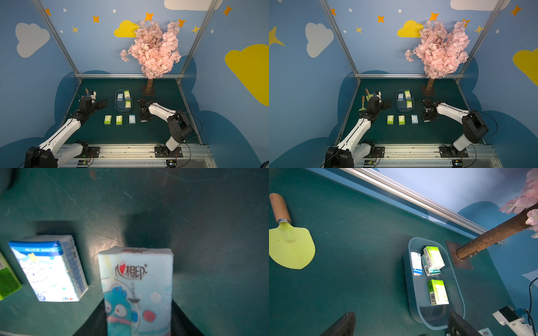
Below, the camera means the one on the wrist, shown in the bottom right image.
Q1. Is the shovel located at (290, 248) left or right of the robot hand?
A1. left

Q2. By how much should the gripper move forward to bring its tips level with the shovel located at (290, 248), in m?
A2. about 0.126m

